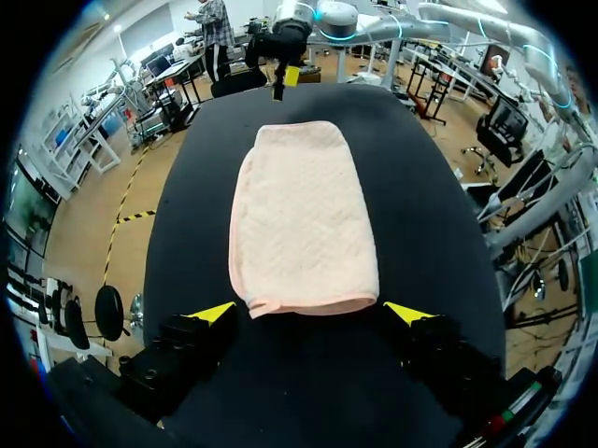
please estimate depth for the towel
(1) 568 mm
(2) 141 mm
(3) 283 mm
(3) 283 mm
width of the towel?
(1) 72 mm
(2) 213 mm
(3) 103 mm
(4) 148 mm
(2) 213 mm
